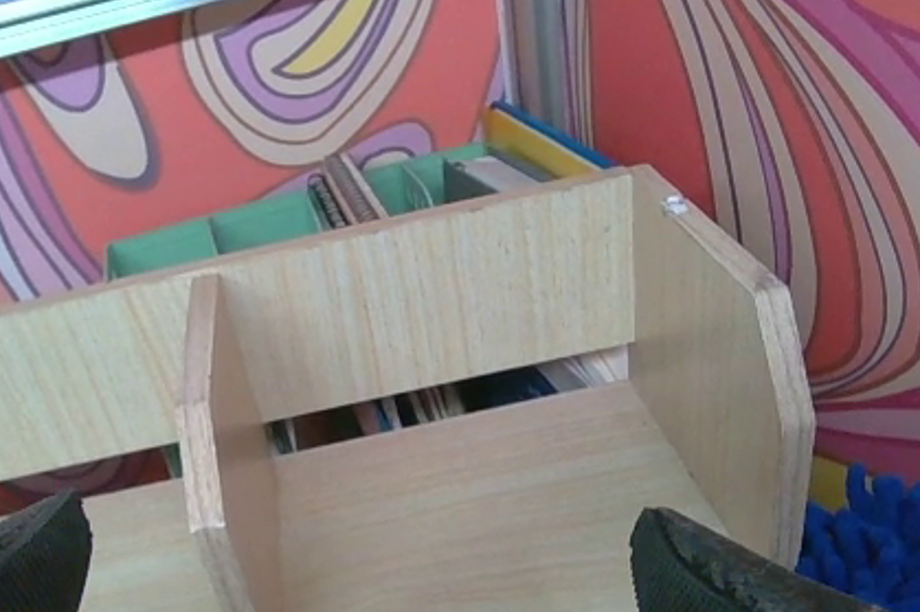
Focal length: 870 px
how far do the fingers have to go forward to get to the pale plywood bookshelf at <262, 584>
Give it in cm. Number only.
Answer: 7.5
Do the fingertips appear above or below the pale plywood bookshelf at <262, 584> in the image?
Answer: above
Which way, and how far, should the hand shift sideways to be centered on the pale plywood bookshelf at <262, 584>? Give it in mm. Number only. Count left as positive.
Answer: 38
